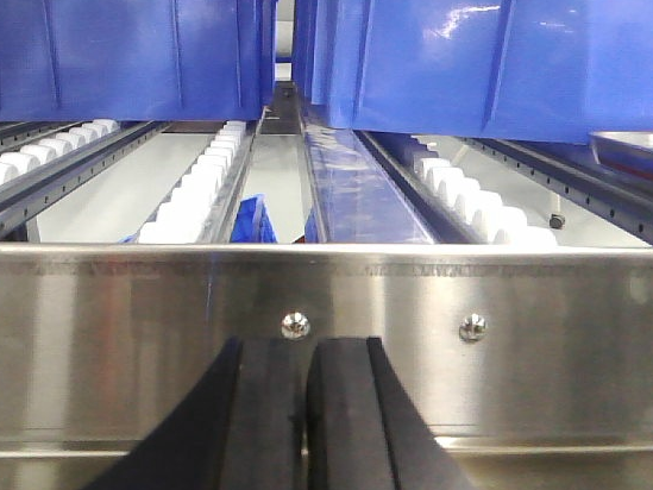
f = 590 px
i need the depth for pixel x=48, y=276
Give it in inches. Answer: 7.3 inches.
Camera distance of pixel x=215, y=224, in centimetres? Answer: 33.9 centimetres.
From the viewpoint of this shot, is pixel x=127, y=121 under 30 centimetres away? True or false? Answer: False.
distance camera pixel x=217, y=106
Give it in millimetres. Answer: 646 millimetres.
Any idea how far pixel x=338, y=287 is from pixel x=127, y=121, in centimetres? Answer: 54.8 centimetres.
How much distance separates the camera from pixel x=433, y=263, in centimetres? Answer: 19.7 centimetres.
